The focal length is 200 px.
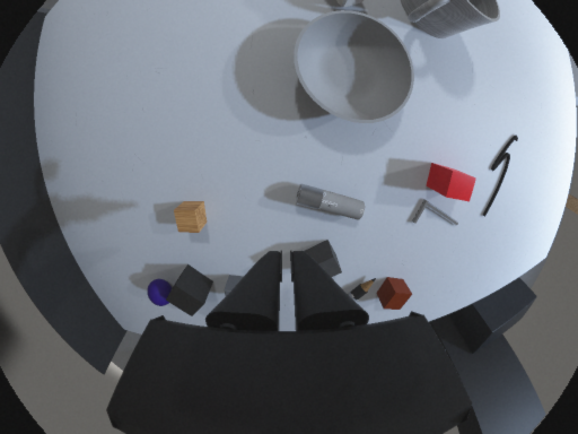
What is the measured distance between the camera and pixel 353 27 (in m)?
0.122

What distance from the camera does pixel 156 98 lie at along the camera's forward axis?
161mm

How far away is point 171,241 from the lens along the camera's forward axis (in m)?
0.236

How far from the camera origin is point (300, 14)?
12.8 centimetres

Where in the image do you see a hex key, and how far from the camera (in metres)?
(435, 209), 0.214 metres

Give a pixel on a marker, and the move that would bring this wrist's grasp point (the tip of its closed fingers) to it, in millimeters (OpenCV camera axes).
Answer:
(360, 289), offset (101, 80, 145)

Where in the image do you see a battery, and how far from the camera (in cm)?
(330, 201), 19.4 cm

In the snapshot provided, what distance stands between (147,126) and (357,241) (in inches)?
11.21

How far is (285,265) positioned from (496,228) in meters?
0.398

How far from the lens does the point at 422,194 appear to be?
8.33 inches

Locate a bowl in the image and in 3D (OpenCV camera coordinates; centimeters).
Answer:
[353,67], at (6.3, -14.4, 15.1)

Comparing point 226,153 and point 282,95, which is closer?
point 282,95

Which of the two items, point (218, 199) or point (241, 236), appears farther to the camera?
point (241, 236)

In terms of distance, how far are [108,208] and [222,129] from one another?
21.5 cm

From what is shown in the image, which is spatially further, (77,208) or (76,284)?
(76,284)

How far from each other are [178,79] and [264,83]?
0.093 meters

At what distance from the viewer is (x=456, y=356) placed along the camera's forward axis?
64.3 centimetres

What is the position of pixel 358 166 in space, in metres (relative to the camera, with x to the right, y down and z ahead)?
(0.073, -0.053, 0.199)

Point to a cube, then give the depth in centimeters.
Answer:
[190, 216], 19.2 centimeters

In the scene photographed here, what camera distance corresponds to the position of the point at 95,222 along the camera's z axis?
0.733 feet

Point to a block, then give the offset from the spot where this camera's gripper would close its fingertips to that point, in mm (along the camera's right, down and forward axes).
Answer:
[325, 258], offset (40, 23, 97)

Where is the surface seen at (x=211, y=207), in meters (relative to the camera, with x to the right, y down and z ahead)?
(-0.087, -0.011, 0.217)

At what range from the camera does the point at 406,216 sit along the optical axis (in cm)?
22.4
